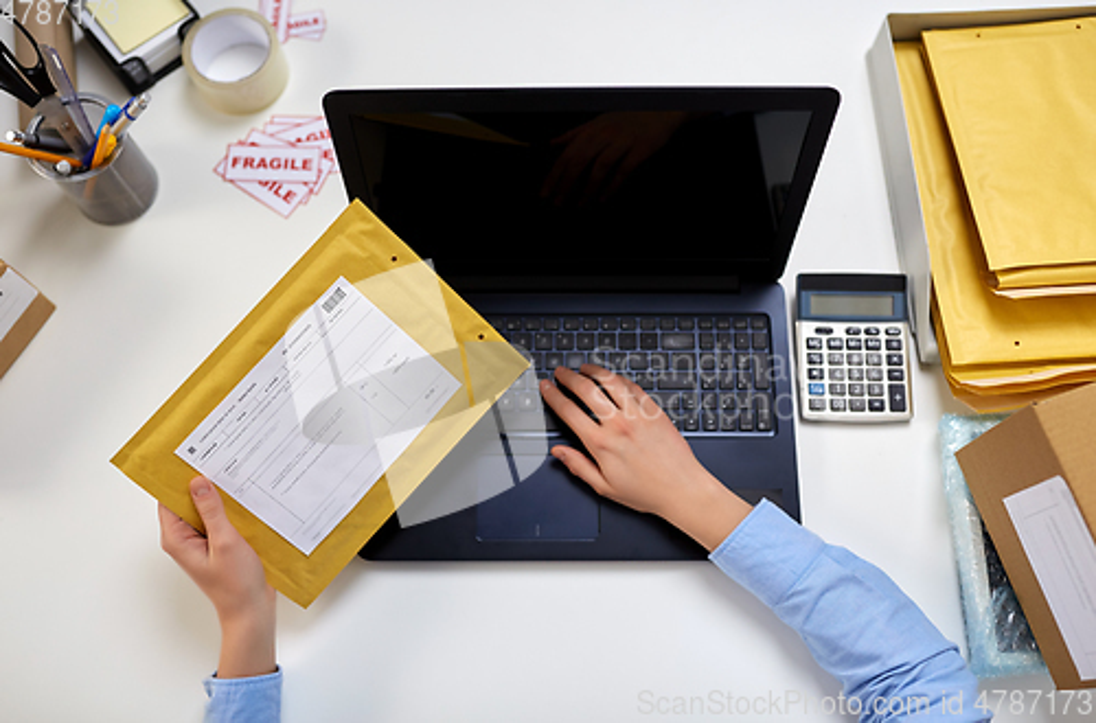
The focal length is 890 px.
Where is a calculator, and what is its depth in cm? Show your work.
Pixel: (853, 347)
Edges: (845, 274), (862, 421)
Apparent span = √((862 - 845)² + (421 - 274)²) = 148 px
True span ≈ 12.7 cm
Depth = focal length · true span / apparent span = 890 · 12.7 / 148 = 76.4 cm
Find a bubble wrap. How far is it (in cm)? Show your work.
Pixel: (983, 568)
Edges: (950, 415), (1007, 673)
Apparent span = √((1007 - 950)² + (673 - 415)²) = 264 px
True span ≈ 21.2 cm
Depth = focal length · true span / apparent span = 890 · 21.2 / 264 = 71.5 cm
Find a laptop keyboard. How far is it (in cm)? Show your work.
Pixel: (656, 362)
Edges: (492, 325), (772, 377)
Apparent span = √((772 - 492)² + (377 - 325)²) = 285 px
True span ≈ 24.5 cm
Depth = focal length · true span / apparent span = 890 · 24.5 / 285 = 76.5 cm
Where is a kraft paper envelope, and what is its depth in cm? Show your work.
Pixel: (270, 325)
Edges: (191, 522), (446, 285)
Apparent span = √((446 - 191)² + (522 - 285)²) = 348 px
True span ≈ 26.9 cm
Depth = focal length · true span / apparent span = 890 · 26.9 / 348 = 68.8 cm
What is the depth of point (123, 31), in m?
0.846
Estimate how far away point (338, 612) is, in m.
0.742
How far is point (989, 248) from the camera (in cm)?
73.5
